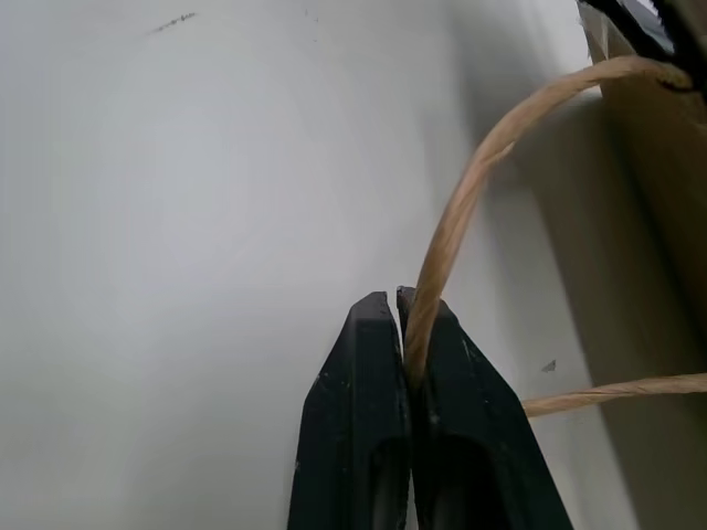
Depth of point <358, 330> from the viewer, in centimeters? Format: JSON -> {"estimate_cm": 7.3}
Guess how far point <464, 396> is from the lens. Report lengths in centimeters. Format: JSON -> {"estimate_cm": 6.3}
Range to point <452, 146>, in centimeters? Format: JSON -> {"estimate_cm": 15.5}
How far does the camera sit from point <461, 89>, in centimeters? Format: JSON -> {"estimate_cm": 17.1}
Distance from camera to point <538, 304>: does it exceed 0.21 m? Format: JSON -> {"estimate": false}
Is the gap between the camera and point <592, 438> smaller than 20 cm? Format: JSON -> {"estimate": true}
